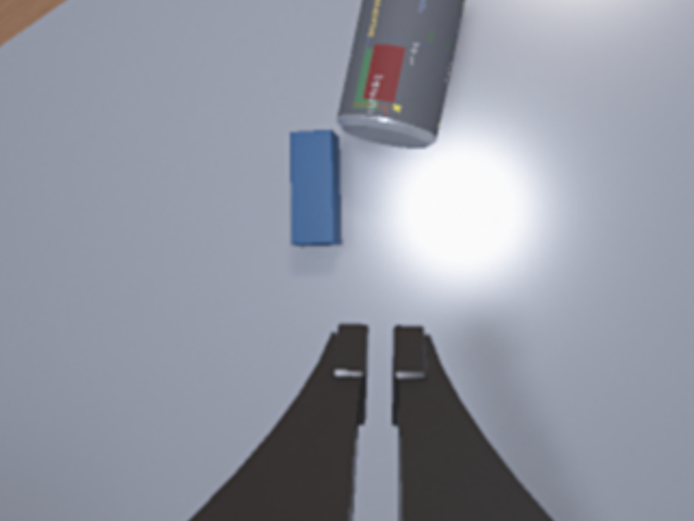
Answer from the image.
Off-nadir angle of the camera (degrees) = 12
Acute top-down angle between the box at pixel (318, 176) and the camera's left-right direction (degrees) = 88
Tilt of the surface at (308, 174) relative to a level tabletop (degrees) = 0
